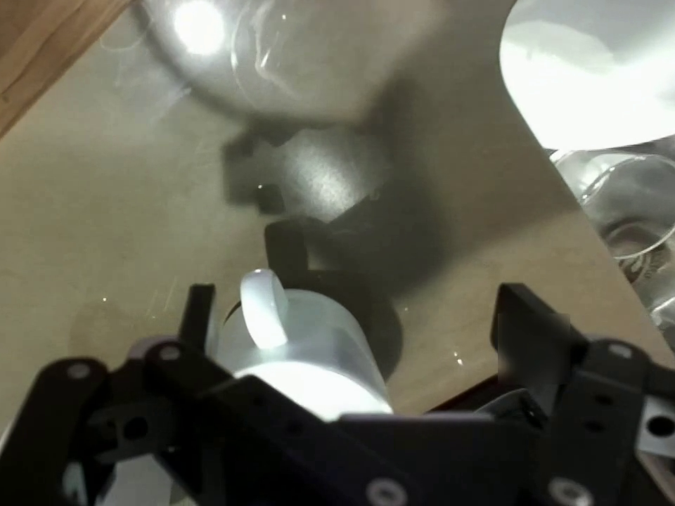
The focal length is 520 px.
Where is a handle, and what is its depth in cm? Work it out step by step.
Location: (263, 297)
Opposite edges: (255, 270), (276, 346)
Size in pixels = sqrt((276 - 255)**2 + (346 - 270)**2) = 79 px
Actual size ~ 3.0 cm
Depth = focal length * actual size / size in pixels = 520 * 3.0 / 79 = 19.7 cm
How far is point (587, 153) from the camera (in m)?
0.372
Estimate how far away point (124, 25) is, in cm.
21.0
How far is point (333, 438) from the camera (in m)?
0.080
